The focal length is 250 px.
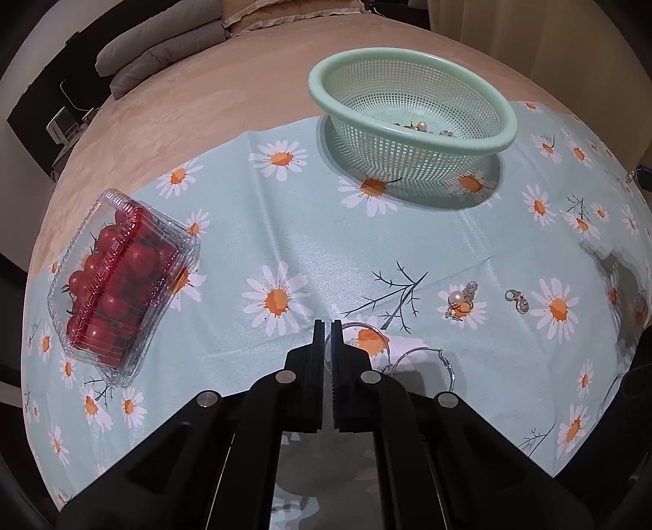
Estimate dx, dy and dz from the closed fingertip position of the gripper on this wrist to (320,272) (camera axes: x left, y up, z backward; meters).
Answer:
(0.003, 0.030, -0.056)

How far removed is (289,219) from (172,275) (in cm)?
11.7

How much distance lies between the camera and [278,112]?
0.284 m

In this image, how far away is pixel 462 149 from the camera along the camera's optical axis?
0.143 m

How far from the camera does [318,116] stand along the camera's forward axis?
0.872 feet

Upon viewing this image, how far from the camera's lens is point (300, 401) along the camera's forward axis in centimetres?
7.2

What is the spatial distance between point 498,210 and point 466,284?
0.311 ft

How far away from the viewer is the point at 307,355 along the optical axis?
9.6 centimetres

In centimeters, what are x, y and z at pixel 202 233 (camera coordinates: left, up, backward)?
(11.5, 2.9, -21.3)

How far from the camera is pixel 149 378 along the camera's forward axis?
16.0cm

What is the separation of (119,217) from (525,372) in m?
0.353

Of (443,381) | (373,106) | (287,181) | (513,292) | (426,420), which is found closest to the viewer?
(426,420)

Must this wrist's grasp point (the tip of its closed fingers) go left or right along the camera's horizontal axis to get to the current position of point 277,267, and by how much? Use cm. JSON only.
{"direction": "left", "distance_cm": 3.6}

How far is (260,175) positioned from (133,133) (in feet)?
1.379

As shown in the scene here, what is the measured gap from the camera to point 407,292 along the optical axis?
0.177m

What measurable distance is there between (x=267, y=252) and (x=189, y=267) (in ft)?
0.252

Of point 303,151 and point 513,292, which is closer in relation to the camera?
point 513,292

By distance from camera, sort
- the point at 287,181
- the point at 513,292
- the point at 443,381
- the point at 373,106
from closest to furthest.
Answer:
the point at 443,381 → the point at 513,292 → the point at 287,181 → the point at 373,106

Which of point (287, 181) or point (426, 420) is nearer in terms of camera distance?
point (426, 420)

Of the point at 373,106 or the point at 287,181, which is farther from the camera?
the point at 373,106

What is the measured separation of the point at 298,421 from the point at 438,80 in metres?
0.361

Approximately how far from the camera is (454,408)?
0.061 m

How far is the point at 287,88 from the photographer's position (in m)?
0.320

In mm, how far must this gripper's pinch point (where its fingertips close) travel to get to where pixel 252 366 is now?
69

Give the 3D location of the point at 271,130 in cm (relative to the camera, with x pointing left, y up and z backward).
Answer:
(6.4, 15.8, -26.0)

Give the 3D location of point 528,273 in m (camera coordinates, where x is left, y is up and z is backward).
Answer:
(-0.182, -0.007, -0.171)

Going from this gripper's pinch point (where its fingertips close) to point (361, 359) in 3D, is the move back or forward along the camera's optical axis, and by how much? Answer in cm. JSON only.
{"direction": "back", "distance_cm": 3.6}
